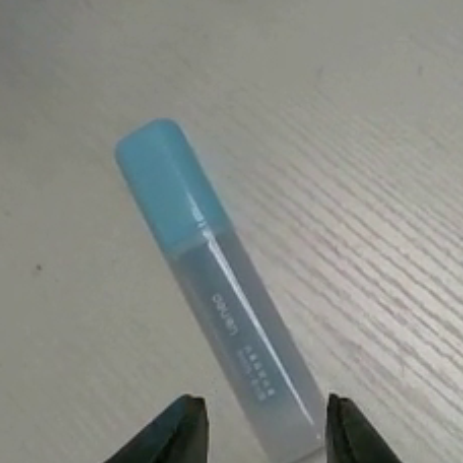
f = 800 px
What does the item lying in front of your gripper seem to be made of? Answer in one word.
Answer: Plastic
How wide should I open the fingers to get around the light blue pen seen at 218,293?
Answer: 2.4 cm
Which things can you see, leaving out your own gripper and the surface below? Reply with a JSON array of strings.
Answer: ["translucent pen-like tube with a light blue cap"]
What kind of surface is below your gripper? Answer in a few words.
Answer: A pale, wood-grain surface
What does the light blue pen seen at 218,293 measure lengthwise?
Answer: 11.8 cm
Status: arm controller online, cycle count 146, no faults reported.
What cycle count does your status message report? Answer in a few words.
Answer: 146 cycles
